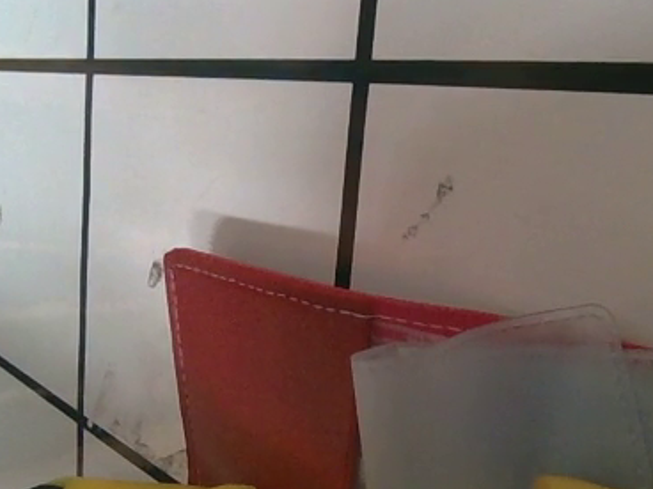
Find the distance between the surface at (171,231) and the camera.
A: 41.3 cm
B: 64.6 cm
C: 16.9 cm
D: 26.4 cm
-> C
Find the distance between the red card holder at (263,397) and the camera.
A: 21.0 cm
B: 14.5 cm
-> B
Find the distance between the surface at (258,310) and the camera.
A: 30.2 cm
B: 14.2 cm
-> B
Find the distance between the surface at (565,11) and the camera.
A: 17.9 cm
B: 9.5 cm
C: 63.4 cm
D: 33.7 cm
-> B
Find the distance between the surface at (334,481) and the camera.
A: 6.2 cm
B: 13.2 cm
-> B
Find the distance between the surface at (279,247) and the camera.
A: 25.6 cm
B: 14.1 cm
-> B
